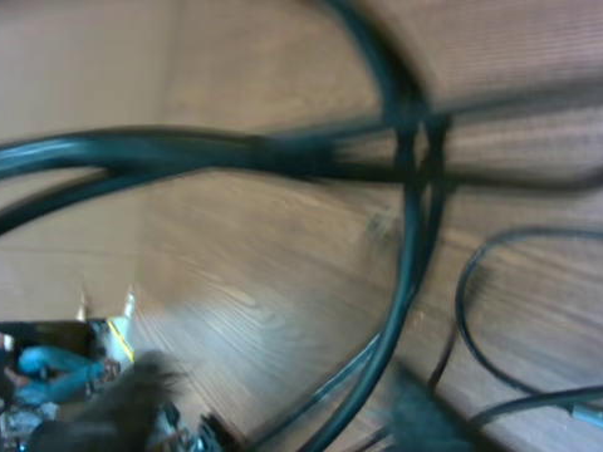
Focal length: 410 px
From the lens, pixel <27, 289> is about 0.785 m away.
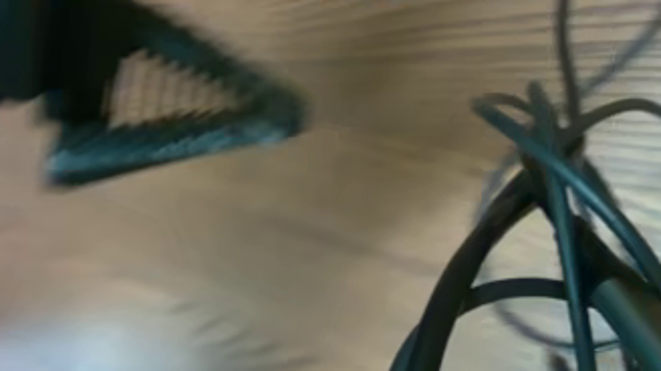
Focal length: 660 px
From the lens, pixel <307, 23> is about 0.497 m away.
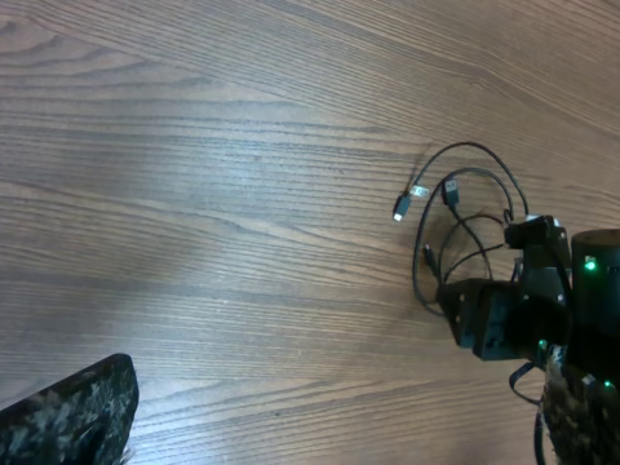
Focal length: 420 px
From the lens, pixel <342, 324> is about 0.461 m away.
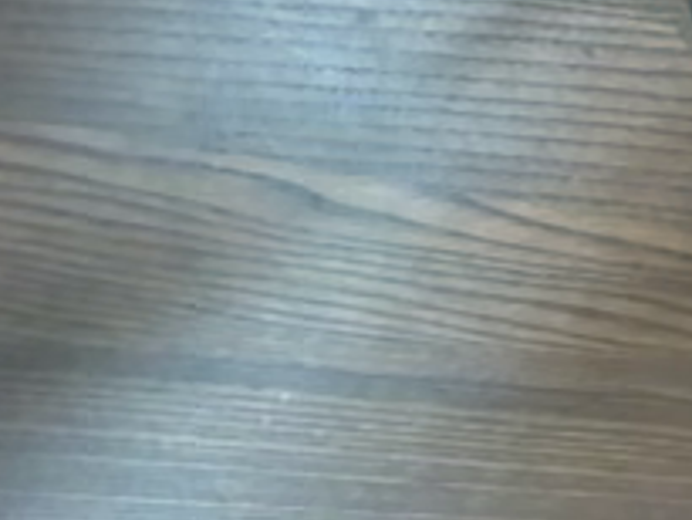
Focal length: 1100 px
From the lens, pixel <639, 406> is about 0.452 m away.
